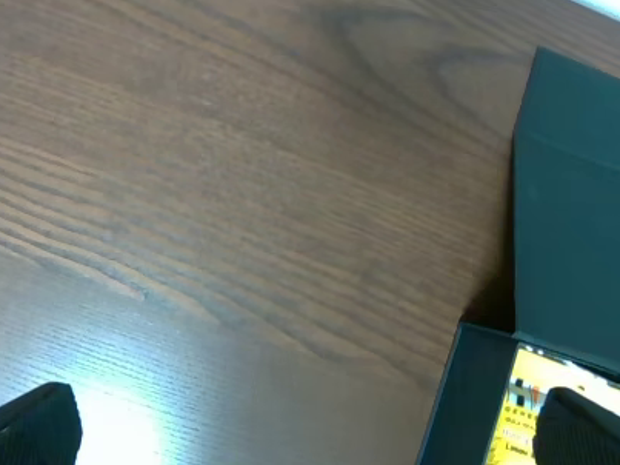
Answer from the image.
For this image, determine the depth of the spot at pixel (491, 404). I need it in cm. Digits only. 33.3
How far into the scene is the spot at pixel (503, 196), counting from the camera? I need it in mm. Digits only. 414
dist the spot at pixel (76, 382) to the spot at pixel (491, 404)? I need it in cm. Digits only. 29.2
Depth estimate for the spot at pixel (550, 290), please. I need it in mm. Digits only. 350
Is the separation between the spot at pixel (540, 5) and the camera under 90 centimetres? yes
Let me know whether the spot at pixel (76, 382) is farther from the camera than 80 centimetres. no
